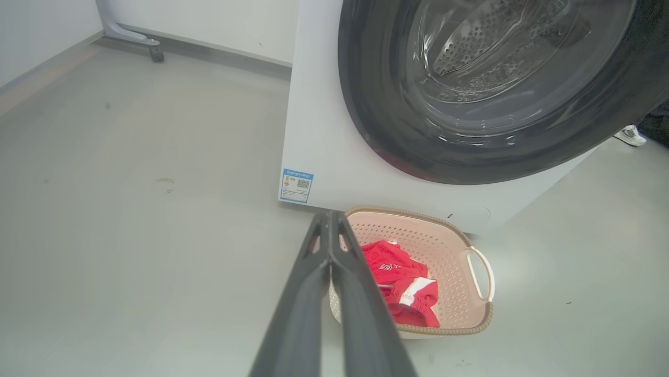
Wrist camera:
> depth of the spot at pixel (97, 323)
[inches] Roughly is fine. Don't use digits.
Seventeen inches.
> Measure how much further back the spot at pixel (173, 34) is relative to the spot at pixel (418, 85). [inches] Roughly is fine. Don't use digits.
Twenty-three inches.
> Estimate depth: the spot at pixel (304, 165). [inches] Roughly is fine. Don't use digits.
Twenty-two inches.
> Would the spot at pixel (477, 27) be farther from the viewpoint than the spot at pixel (92, 234)?
No.
